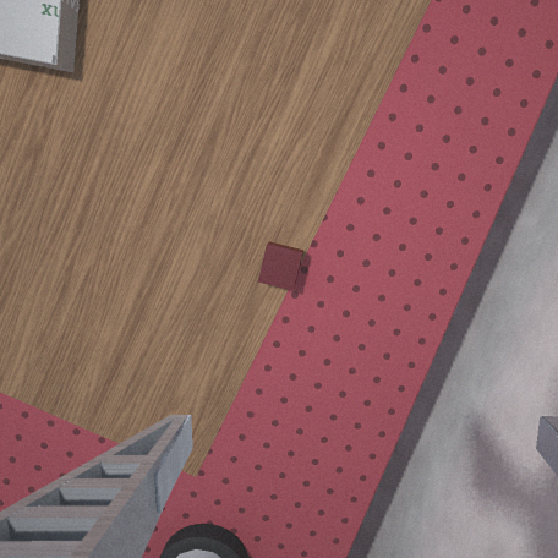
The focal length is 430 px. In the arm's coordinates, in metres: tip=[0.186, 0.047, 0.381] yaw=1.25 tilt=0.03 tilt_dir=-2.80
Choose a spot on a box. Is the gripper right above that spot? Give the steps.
Box: at (14, 15)
Where the gripper would land: (341, 251)
Offset right in the picture: about -0.258 m
Offset up in the picture: about 0.184 m
Picture right, in the arm's axes = (cos(yaw), sin(yaw)) = (cos(1.25), sin(1.25)) = (0.315, 0.949)
Picture up, in the arm's axes = (-sin(yaw), cos(yaw)) = (-0.949, 0.315)
Move = offset right * picture right + offset up * picture up = -0.258 * (0.315, 0.949) + 0.184 * (-0.949, 0.315) = (-0.256, -0.187) m
Goal = tip + move = (0.186, 0.047) + (-0.256, -0.187) = (-0.070, -0.140) m
Length of the move = sqrt((-0.256)^2 + (-0.187)^2) = 0.317 m
Lined up (within 0.02 m)? 0.317 >= 0.02, so no
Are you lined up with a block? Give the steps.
Block: at (280, 266)
Where the gripper would land: (341, 251)
Offset right in the picture: about -0.054 m
Offset up in the picture: about -0.012 m
Picture right, in the arm's axes = (cos(yaw), sin(yaw)) = (cos(1.25), sin(1.25)) = (0.315, 0.949)
Picture up, in the arm's axes = (-sin(yaw), cos(yaw)) = (-0.949, 0.315)
Move = offset right * picture right + offset up * picture up = -0.054 * (0.315, 0.949) + (-0.012) * (-0.949, 0.315) = (-0.006, -0.055) m
Goal = tip + move = (0.186, 0.047) + (-0.006, -0.055) = (0.180, -0.008) m
Length of the move = sqrt((-0.006)^2 + (-0.055)^2) = 0.055 m
Lined up (within 0.02 m)? 0.055 >= 0.02, so no
